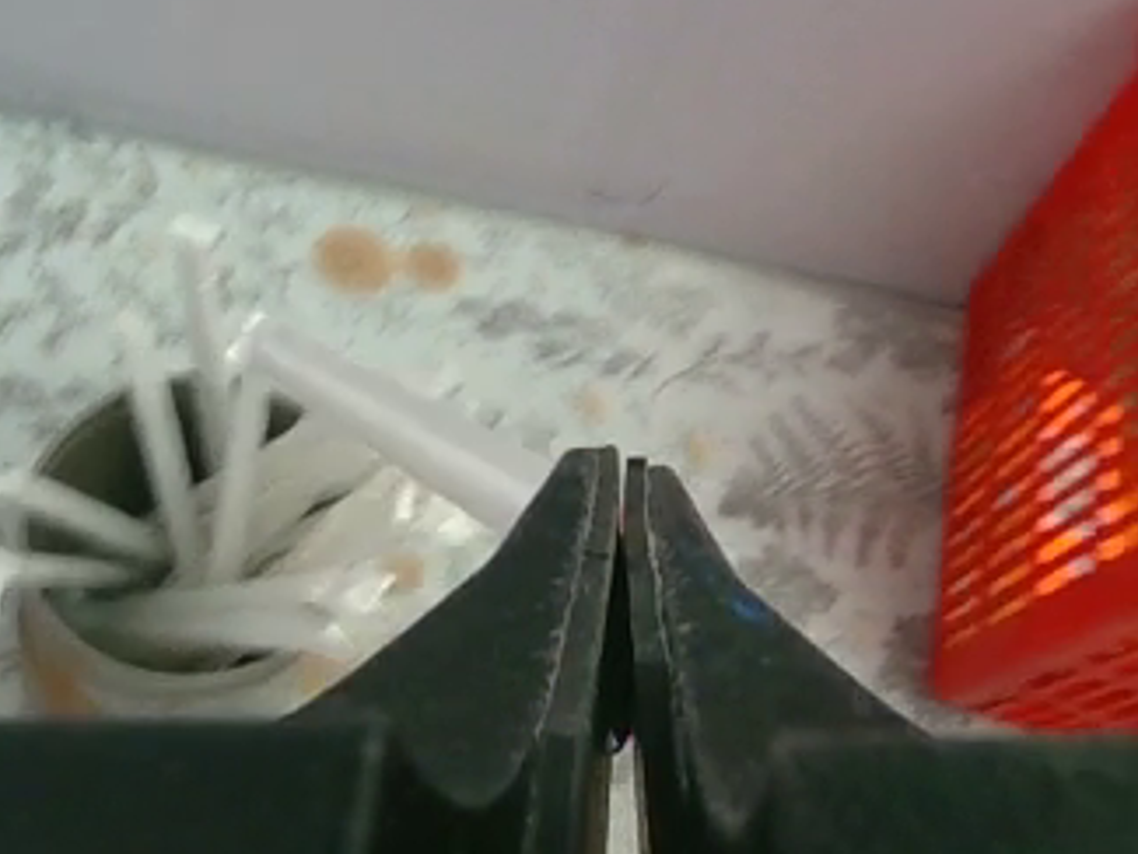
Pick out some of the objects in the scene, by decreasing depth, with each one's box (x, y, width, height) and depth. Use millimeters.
- white plastic utensil: [203, 343, 70, 238], 448 mm
- white plastic utensil: [116, 312, 87, 258], 440 mm
- white plastic utensil: [168, 217, 63, 259], 439 mm
- white plastic utensil: [95, 570, 294, 88], 404 mm
- white plastic utensil: [249, 318, 297, 214], 397 mm

